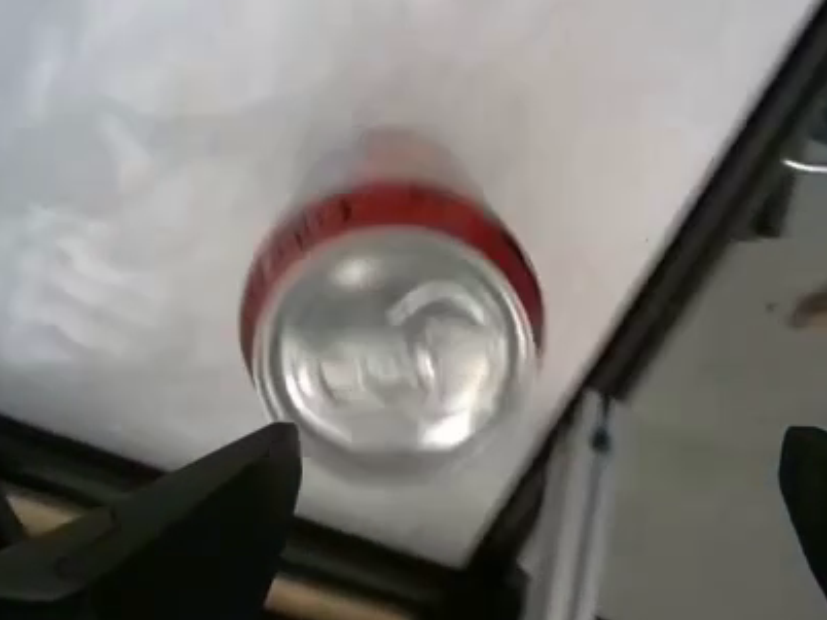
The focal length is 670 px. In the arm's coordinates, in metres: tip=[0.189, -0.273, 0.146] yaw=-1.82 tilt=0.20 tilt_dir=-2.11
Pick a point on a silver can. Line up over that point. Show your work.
Silver can: pixel (393, 293)
Where the gripper would land: (484, 389)
Offset right in the image ~ -0.017 m
Offset up in the image ~ 0.021 m
Image right, in the arm's axes = (cos(yaw), sin(yaw)) = (cos(-1.82), sin(-1.82)) = (-0.247, -0.969)
Image up, in the arm's axes = (-sin(yaw), cos(yaw)) = (0.969, -0.247)
Move = offset right * image right + offset up * image up = -0.017 * (-0.247, -0.969) + 0.021 * (0.969, -0.247) = (0.025, 0.011) m
Target = tip + move = (0.189, -0.273) + (0.025, 0.011) = (0.214, -0.262) m
Length of the move = sqrt(0.025**2 + 0.011**2) = 0.027 m
Lined up already (within 0.02 m)? 0.027 >= 0.02, so no
